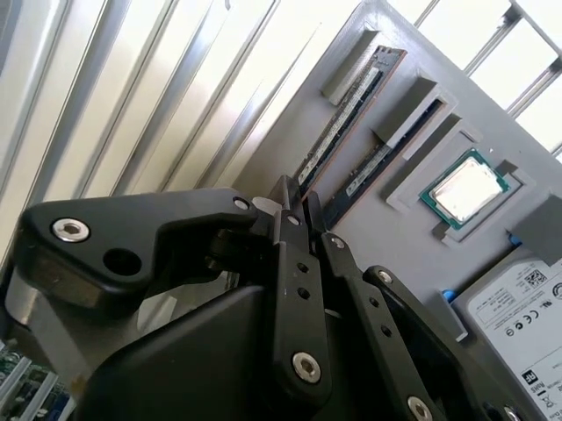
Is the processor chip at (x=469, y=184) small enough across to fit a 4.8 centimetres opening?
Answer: yep
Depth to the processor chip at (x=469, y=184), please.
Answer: approximately 0.191 metres
